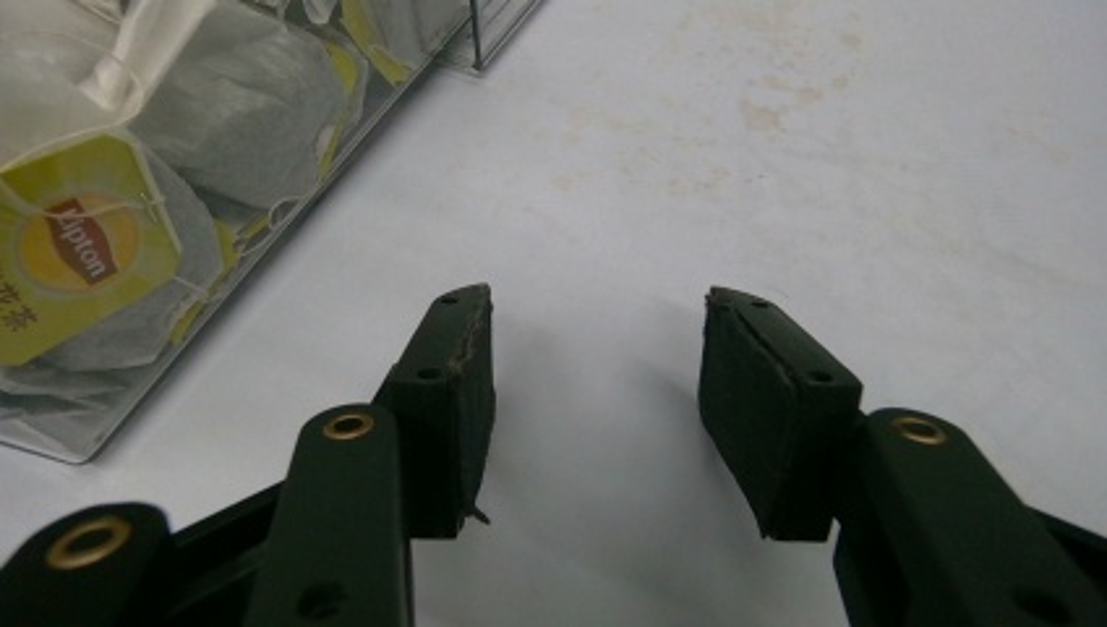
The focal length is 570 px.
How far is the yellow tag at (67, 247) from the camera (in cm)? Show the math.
Actual span ≈ 2.7 cm
Edge pixels: (32, 159), (96, 319)
Span in pixels = √((96 - 32)² + (319 - 159)²) = 172 px
Distance = focal length × actual span / span in pixels = 570 × 2.7 / 172 = 8.9 cm
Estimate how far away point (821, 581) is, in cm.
8.7
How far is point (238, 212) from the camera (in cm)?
11.2
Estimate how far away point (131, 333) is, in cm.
9.9
